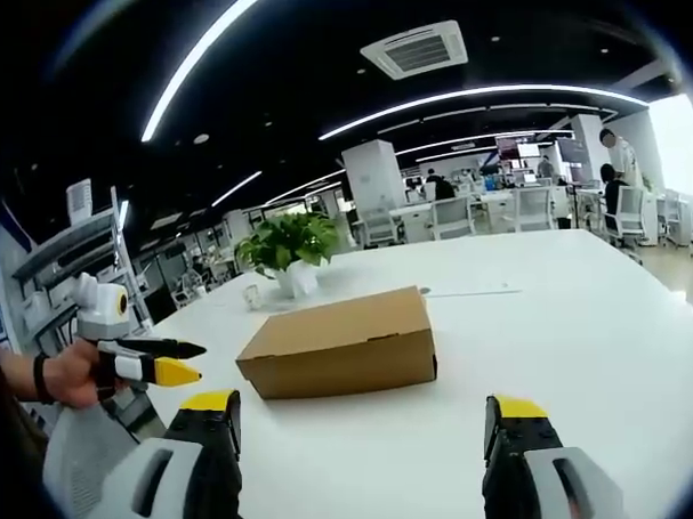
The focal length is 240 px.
Is pixel (x=402, y=241) nearer than 1.6 m to the camera or not? (Y/N)
=> N
does pixel (x=518, y=155) sit further than 1 m away from the lens
(Y/N)
=> Y
Less than 0.64 m between the lens and pixel (x=462, y=326)? (Y/N)
=> Y
What's the depth to pixel (x=362, y=235)? Round it.
=> About 3.9 m.
how far apart pixel (x=518, y=155) and pixel (x=352, y=473)
Round it.
=> Just about 3.6 m.
distance from camera to pixel (x=377, y=115)? Round it.
=> 3.8 m.
What's the z-distance of pixel (x=279, y=298) from the camera? Round it.
=> Pixel (x=279, y=298) sits about 0.9 m away.
